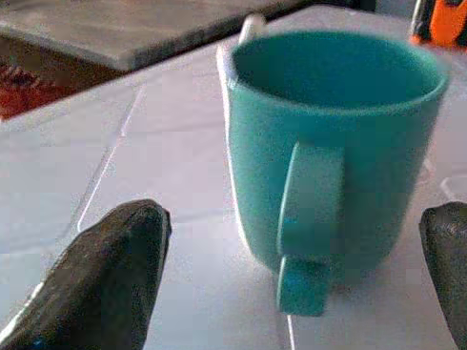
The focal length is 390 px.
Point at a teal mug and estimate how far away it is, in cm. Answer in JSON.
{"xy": [332, 112], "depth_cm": 10.5}
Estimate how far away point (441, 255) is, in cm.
8.9
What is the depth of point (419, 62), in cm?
14.7
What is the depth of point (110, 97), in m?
0.328
